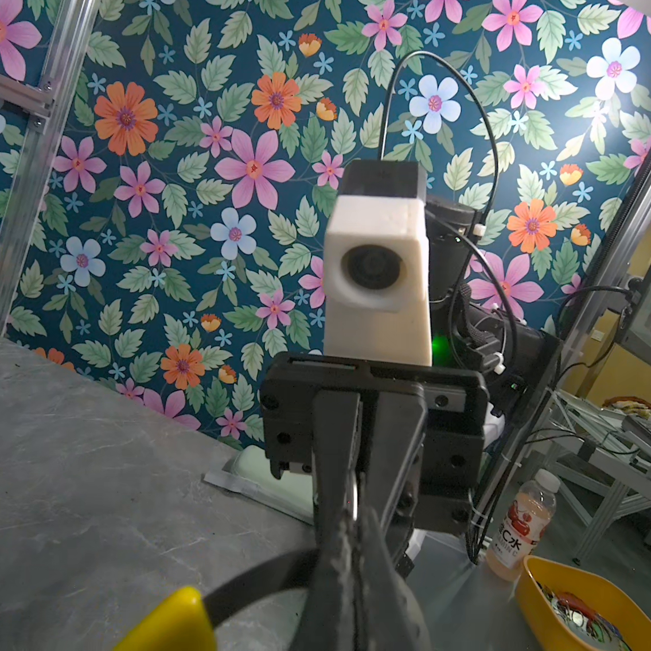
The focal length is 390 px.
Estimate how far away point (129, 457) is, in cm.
58.2
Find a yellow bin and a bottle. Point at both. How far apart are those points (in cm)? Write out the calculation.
Yellow bin: pixel (560, 577), depth ≈ 70.7 cm
Bottle: pixel (530, 513), depth ≈ 68.7 cm
Difference across the image ≈ 13.7 cm
Depth difference = 70.7 - 68.7 = 2.0 cm
Distance = √(difference across the image² + depth difference²) = √(13.7² + 2.0²) = 13.8 cm
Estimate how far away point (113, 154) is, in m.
0.708
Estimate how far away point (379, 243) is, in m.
0.130
